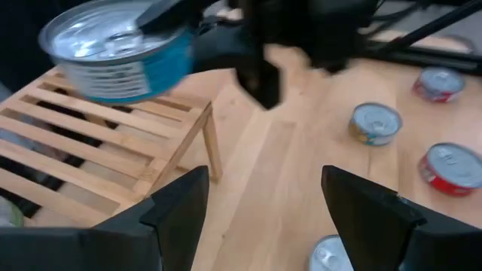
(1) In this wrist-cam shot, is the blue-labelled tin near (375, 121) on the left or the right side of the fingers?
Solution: right
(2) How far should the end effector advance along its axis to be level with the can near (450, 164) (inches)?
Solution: roughly 9.9 in
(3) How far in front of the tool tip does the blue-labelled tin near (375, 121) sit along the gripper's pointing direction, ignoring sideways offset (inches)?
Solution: roughly 13.3 in
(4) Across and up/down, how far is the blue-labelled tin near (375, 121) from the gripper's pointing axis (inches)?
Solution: 9.2 in right, then 2.7 in down
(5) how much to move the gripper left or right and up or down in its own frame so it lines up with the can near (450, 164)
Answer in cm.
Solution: 32.0 cm right, then 11.5 cm down
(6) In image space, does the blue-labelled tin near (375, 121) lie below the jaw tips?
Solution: no
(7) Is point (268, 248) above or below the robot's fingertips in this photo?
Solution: below
